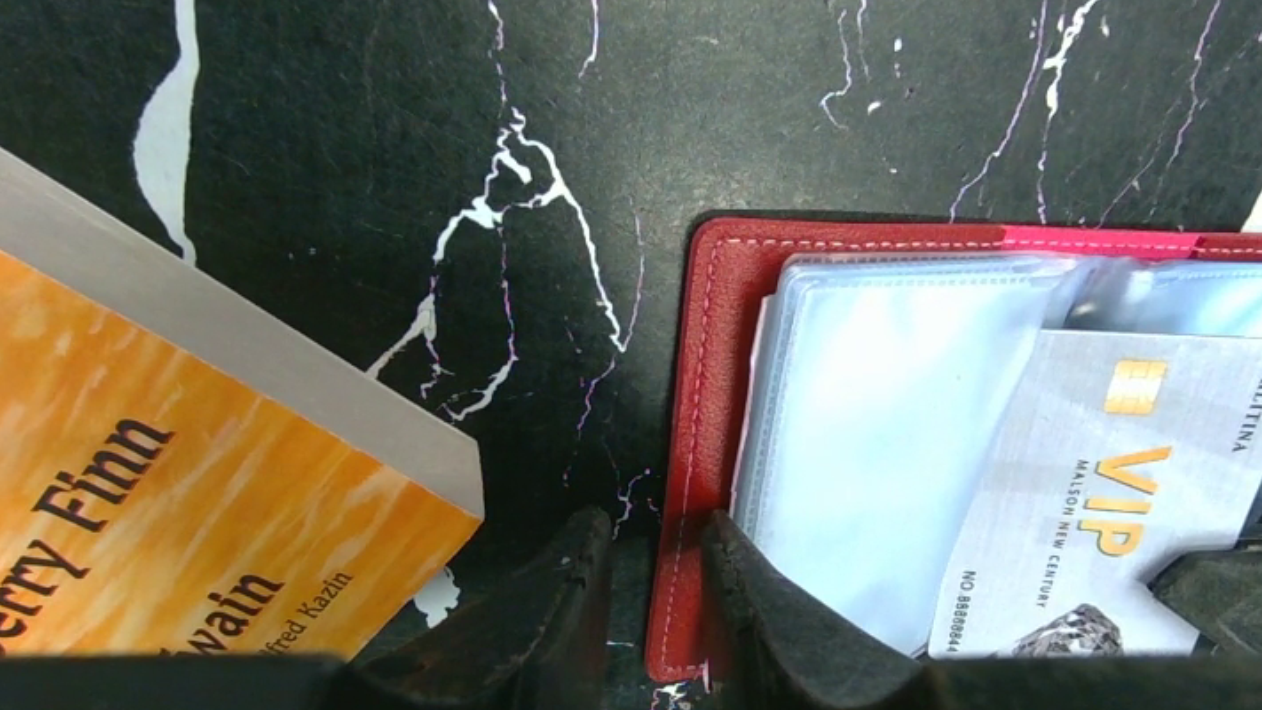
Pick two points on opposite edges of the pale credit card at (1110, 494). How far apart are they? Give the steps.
Physical span ~ 5.3 cm
Opposite edges: (995, 446), (1230, 545)
Span in the image = sqrt((1230 - 995)**2 + (545 - 446)**2) = 255 px
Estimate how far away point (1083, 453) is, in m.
0.150
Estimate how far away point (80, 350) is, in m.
0.089
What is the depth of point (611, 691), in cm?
17.7
